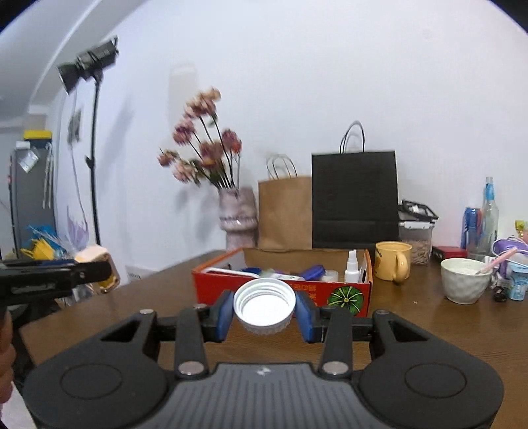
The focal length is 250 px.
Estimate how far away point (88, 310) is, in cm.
43.1
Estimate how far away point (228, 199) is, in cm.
81.5
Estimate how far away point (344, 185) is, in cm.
66.1
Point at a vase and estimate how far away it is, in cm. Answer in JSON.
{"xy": [239, 222], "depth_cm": 82.5}
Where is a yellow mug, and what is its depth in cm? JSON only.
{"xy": [393, 255], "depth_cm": 50.8}
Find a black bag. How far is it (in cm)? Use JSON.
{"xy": [354, 188], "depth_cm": 64.7}
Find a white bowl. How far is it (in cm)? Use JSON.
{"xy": [464, 286], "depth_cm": 32.9}
